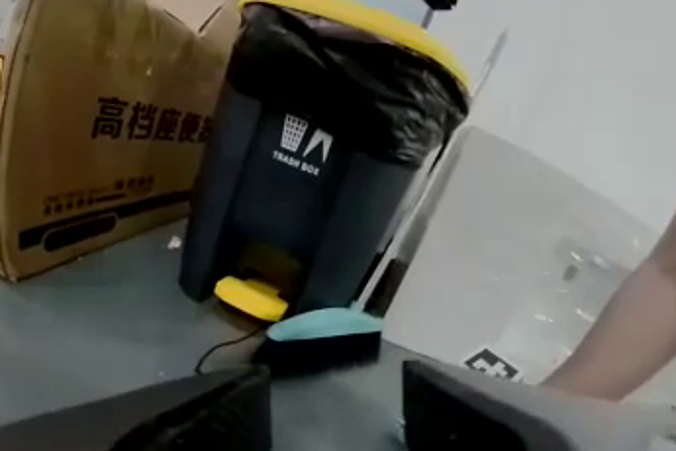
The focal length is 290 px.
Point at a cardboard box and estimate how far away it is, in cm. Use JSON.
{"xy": [83, 134], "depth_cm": 38.6}
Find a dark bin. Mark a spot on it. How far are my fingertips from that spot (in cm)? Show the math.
Where the fingertips would meet: at (357, 359), depth ~ 11.0 cm
Dark bin: at (339, 97), depth ~ 37.6 cm
Ahead = object depth - fingertip depth = 37.6 - 11.0 = 26.6 cm
Right of the fingertips ~ -0.5 cm
Down from the fingertips ~ -22.2 cm
Distance = sqrt(ahead**2 + right**2 + down**2) = sqrt(26.6**2 + (-0.5)**2 + (-22.2)**2) = 34.7 cm
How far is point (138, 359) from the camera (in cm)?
35.2
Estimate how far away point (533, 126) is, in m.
0.697
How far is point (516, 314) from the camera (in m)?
0.602
